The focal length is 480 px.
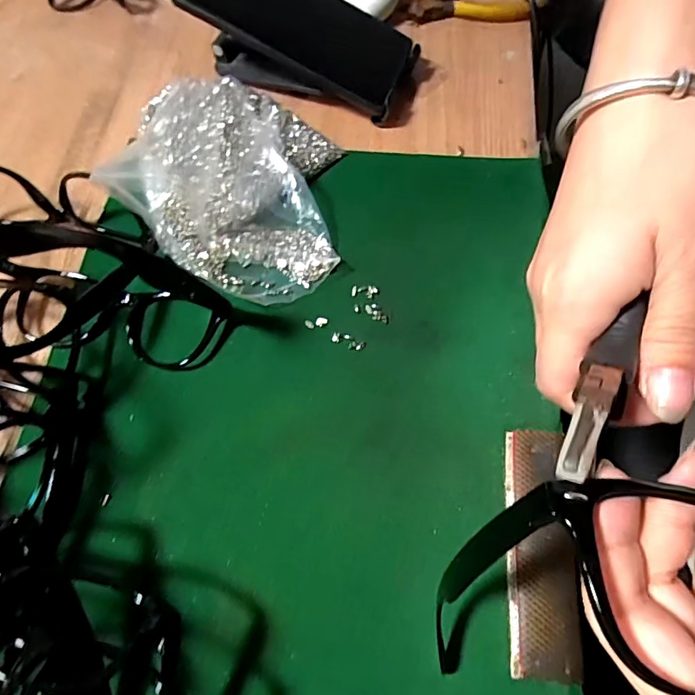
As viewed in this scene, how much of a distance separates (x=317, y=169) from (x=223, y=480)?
8.73 inches

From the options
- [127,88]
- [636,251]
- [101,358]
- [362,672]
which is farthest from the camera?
[127,88]

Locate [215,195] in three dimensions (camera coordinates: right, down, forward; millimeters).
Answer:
(-90, -103, 324)

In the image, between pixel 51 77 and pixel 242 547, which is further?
pixel 51 77

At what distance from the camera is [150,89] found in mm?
388

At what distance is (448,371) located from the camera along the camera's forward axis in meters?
0.29

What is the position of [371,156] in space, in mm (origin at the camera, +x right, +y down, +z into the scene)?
(18, -141, 352)

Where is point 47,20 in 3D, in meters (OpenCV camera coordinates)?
(-0.269, -0.293, 0.427)

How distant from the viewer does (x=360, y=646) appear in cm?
24.1

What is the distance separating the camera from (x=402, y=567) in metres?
0.25

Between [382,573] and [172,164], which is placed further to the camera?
[172,164]

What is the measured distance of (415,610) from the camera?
0.803ft

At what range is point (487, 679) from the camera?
0.752 ft

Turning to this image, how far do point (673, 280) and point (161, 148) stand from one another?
1.030ft

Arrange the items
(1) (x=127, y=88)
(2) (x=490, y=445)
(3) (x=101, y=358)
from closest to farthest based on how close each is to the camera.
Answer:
(2) (x=490, y=445) < (3) (x=101, y=358) < (1) (x=127, y=88)

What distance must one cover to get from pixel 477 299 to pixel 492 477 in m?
0.11

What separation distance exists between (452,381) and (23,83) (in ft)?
1.42

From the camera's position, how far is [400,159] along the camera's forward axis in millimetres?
351

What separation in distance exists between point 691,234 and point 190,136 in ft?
1.00

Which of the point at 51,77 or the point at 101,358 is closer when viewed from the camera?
the point at 101,358

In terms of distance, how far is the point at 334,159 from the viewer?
34.9 centimetres

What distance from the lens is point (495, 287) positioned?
0.30m

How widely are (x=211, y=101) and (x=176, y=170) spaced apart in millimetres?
57
